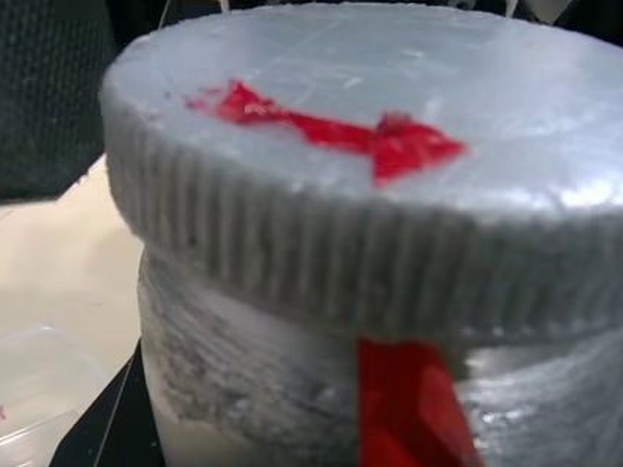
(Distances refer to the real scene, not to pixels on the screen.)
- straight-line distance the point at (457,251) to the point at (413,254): 4 mm
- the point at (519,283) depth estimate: 50 mm
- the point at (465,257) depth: 49 mm
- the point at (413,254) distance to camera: 49 mm
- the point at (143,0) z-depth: 85 mm
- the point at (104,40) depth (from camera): 78 mm
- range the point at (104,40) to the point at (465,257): 56 mm
